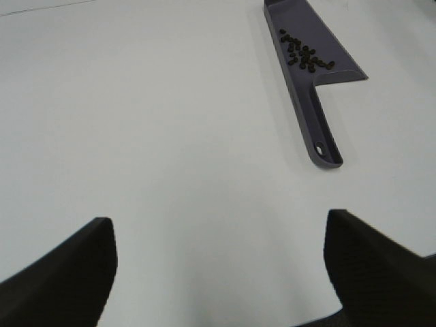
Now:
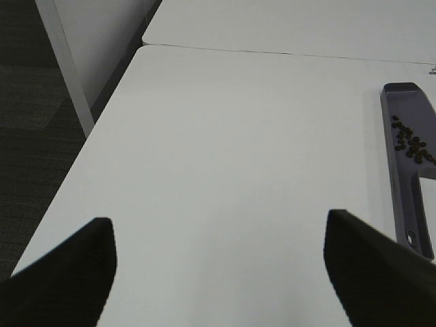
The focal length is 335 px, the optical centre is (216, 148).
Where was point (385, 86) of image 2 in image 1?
[265, 0]
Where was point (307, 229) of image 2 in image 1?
[225, 174]
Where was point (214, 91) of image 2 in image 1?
[88, 55]
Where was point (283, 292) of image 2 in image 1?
[217, 245]
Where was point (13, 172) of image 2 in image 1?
out of view
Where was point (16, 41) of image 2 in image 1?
out of view
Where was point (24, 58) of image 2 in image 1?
out of view
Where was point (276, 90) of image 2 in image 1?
[158, 34]
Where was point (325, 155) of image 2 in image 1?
[225, 92]
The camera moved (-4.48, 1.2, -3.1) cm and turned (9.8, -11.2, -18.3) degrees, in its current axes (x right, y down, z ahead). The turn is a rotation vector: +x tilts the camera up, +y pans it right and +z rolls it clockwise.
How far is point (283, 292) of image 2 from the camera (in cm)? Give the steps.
Same point in image 1: (217, 245)
Lens distortion: small
With the camera's turn undone = (217, 245) rotated by (-9.8, 11.2, 18.3) degrees = (242, 317)
Parallax in x = 242 - 283 = -41 px
Pixels from centre = 242 - 216 = 26 px
Depth = (focal length * move right - pixels from centre * move ahead) / parallax = (335 * (-4.48) - 26 * (-3.1)) / (-41) = (-1500.8 - (-80.6)) / (-41) = -1420.2 / (-41) = 34.6 cm
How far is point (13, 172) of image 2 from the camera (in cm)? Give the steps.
Same point in image 1: out of view, so can't triangulate
Depth by eye: about 137.8 cm
